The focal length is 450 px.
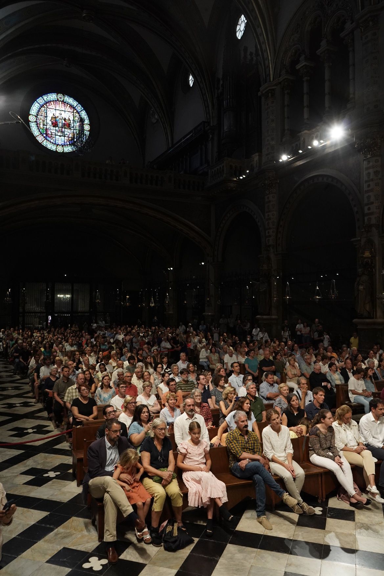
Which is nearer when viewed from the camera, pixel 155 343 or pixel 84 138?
pixel 155 343

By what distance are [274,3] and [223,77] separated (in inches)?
144

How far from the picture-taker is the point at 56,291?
29703mm

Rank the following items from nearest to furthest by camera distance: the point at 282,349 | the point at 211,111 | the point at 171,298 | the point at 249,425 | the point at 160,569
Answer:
1. the point at 160,569
2. the point at 249,425
3. the point at 282,349
4. the point at 211,111
5. the point at 171,298

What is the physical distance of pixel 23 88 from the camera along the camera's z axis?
27469 mm

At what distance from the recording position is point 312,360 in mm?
10945

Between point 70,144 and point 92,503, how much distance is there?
2701cm

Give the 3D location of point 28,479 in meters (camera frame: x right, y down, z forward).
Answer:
(-2.17, 2.55, 5.99)

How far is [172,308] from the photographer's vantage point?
26172 mm

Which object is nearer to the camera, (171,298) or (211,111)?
(211,111)

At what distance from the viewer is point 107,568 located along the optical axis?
13.1 feet

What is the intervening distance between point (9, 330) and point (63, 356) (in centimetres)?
961

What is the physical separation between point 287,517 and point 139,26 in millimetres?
24966

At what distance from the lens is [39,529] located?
4641 millimetres

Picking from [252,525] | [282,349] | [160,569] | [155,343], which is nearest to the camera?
[160,569]

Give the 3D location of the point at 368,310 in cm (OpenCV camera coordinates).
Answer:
(515, 65, 1311)

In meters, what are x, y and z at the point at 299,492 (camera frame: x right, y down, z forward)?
(1.25, 2.38, 5.24)

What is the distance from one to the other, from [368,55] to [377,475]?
1228 centimetres

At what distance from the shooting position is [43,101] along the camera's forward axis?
2802 cm

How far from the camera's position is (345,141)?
1406 centimetres

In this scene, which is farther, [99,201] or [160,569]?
[99,201]

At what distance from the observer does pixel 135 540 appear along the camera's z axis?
4.48m

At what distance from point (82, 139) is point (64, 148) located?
4.63ft
